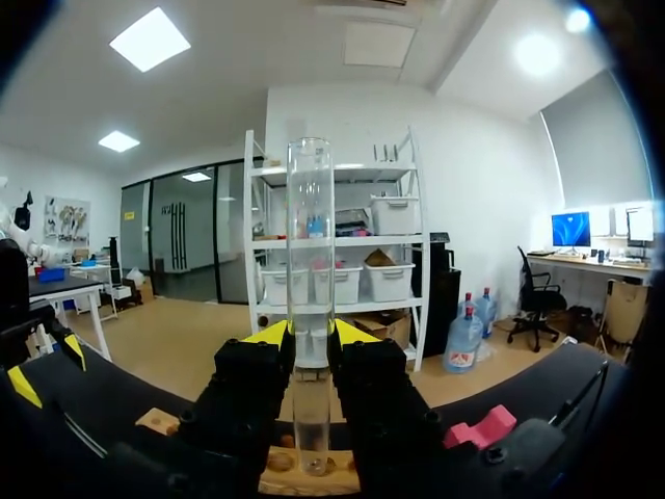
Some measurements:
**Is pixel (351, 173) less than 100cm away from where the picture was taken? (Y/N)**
N

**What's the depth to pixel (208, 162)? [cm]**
It's about 315.3cm away.

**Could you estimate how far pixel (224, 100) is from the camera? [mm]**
About 2005mm from the camera.

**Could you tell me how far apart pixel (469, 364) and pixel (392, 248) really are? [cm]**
~114.0cm

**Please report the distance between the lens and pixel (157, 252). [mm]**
3273mm, roughly.

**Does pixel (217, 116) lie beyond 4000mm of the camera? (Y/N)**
N

